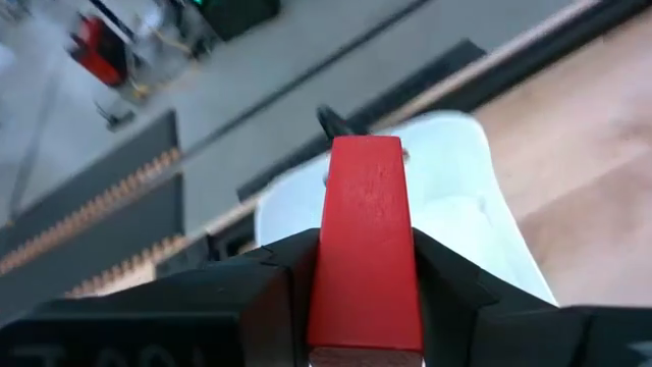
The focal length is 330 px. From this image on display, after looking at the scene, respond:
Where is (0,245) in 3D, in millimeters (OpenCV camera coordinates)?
(-2381, 422, 2372)

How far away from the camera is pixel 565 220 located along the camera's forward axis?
0.209 meters

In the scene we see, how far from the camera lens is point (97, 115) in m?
2.663

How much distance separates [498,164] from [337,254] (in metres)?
0.201

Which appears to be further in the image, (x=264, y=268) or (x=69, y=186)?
(x=69, y=186)

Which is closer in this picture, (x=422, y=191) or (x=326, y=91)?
(x=422, y=191)

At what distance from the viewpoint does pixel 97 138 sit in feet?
8.161

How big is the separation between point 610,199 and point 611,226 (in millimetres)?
19

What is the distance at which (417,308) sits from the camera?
0.079 m

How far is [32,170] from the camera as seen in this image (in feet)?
8.816

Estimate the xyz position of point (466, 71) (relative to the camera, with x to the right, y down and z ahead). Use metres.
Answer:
(0.117, -0.098, 0.281)

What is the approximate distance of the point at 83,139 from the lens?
257.2cm

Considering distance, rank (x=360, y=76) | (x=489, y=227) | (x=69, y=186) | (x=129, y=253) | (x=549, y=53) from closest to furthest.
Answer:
(x=489, y=227) < (x=549, y=53) < (x=360, y=76) < (x=129, y=253) < (x=69, y=186)

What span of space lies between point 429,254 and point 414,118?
21.8 centimetres

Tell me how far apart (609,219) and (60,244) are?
104.27 inches

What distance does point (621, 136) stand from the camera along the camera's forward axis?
0.219m

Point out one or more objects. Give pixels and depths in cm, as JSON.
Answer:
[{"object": "bright red rectangular block", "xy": [366, 245], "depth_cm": 9.3}, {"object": "white plastic tray", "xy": [479, 205], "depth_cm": 23.0}]

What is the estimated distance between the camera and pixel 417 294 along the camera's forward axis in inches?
3.23
